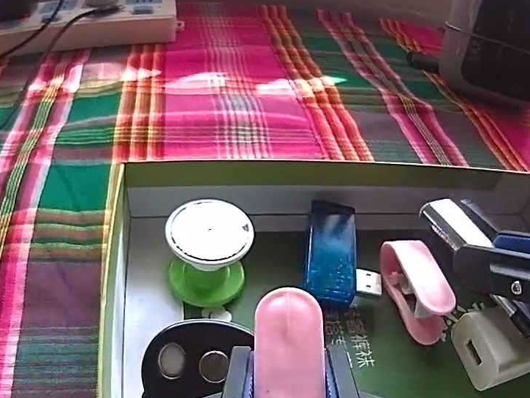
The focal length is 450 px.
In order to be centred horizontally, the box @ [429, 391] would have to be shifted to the left.
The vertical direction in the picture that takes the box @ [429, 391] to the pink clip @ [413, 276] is up.
